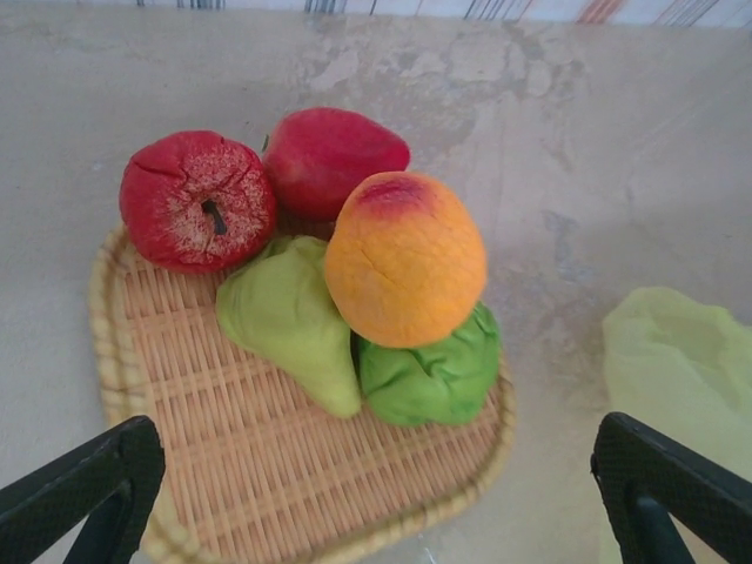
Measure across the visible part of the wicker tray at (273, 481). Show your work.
Actual size ≈ 17.8 cm
Edge pixels: (101, 381), (461, 510)
Apparent size = √((461 - 101)² + (510 - 381)²) = 382 px
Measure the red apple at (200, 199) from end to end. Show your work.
Actual size ≈ 5.9 cm
Edge pixels: (129, 228), (264, 175)
Apparent size = √((264 - 129)² + (228 - 175)²) = 145 px
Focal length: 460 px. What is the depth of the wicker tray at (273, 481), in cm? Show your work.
Depth = focal length · actual size / apparent size = 460 · 17.8 / 382 = 21.4 cm
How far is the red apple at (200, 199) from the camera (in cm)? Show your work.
Depth = focal length · actual size / apparent size = 460 · 5.9 / 145 = 18.7 cm
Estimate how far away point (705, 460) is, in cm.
7.0
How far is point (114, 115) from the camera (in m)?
0.263
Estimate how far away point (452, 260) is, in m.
0.153
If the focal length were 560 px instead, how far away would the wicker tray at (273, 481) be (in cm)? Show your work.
Depth = focal length · actual size / apparent size = 560 · 17.8 / 382 = 26.1 cm
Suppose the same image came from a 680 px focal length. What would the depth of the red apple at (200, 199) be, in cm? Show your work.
Depth = focal length · actual size / apparent size = 680 · 5.9 / 145 = 27.7 cm
